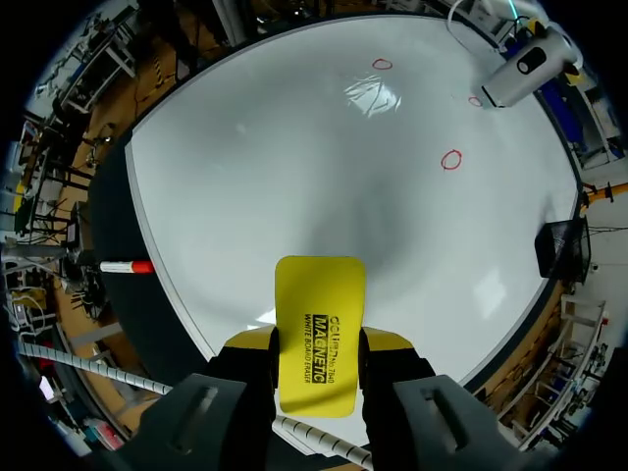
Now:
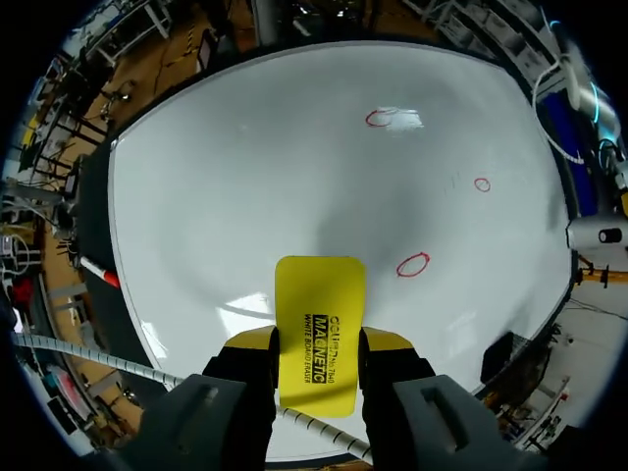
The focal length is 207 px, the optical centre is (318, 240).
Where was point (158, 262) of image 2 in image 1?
[204, 216]
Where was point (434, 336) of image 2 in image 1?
[491, 224]
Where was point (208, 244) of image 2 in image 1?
[265, 176]
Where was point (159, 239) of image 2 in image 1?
[203, 192]
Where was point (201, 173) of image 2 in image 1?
[243, 121]
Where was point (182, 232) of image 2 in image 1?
[231, 174]
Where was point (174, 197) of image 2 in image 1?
[216, 149]
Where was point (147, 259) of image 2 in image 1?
[189, 219]
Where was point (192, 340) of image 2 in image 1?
[258, 294]
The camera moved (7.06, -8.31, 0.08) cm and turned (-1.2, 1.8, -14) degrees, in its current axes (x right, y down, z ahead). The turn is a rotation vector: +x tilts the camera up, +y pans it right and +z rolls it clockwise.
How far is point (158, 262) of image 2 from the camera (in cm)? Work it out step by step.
In image 1: (204, 216)
Lens distortion: too large to triangulate
Estimated depth ≈ 18.6 cm
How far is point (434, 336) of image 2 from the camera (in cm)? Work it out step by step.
In image 1: (491, 224)
Lens distortion: too large to triangulate
Estimated depth ≈ 19.4 cm
